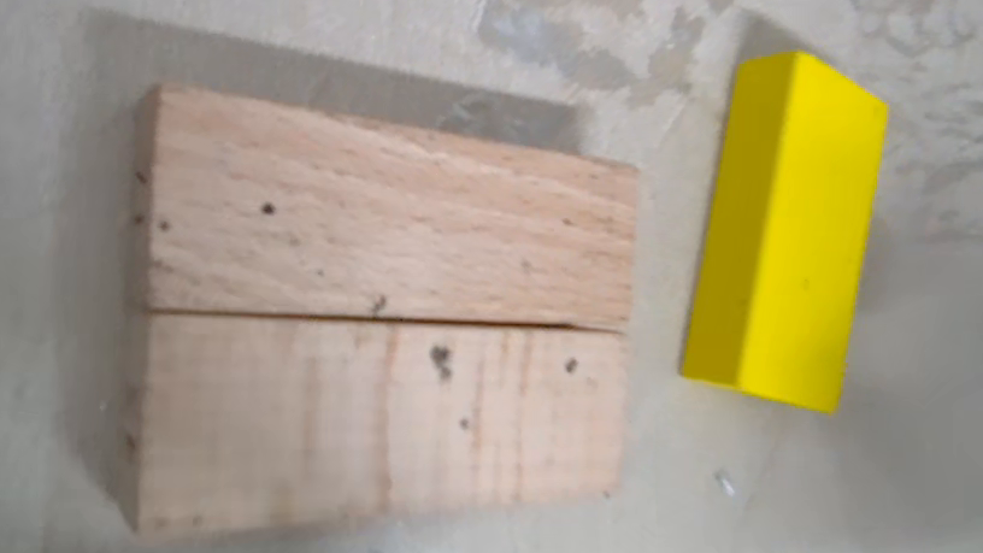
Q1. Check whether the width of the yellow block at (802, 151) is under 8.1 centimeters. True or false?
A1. true

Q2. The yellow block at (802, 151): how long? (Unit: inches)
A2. 2.4 inches

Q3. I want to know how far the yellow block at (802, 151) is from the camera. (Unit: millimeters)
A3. 152 millimeters

